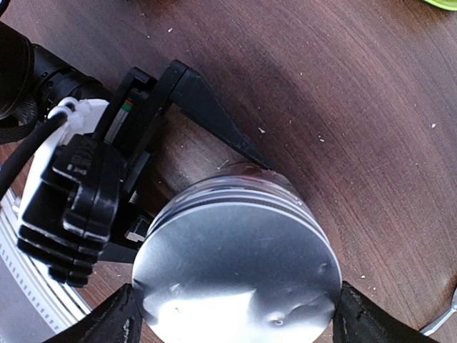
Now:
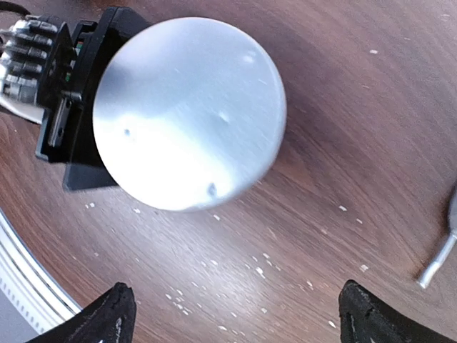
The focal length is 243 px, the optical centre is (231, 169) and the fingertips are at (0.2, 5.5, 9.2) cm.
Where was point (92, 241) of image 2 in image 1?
[117, 266]
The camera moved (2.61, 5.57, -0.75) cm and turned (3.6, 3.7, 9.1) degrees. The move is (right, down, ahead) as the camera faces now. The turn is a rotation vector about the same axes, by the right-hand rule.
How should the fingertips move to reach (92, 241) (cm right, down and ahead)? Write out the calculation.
Match in image 1: (117, 266)
Lens distortion: too large to triangulate
Depth by eye ≈ 20.8 cm
Right of the camera ≈ -14.0 cm
Down from the camera ≈ 7.2 cm
From the fingertips = (right, down, depth) - fingertips = (-14.0, 7.2, 20.8) - (0.2, 5.5, 9.2) = (-14.2, 1.7, 11.6) cm
Would the fingertips close on that exact spot? no
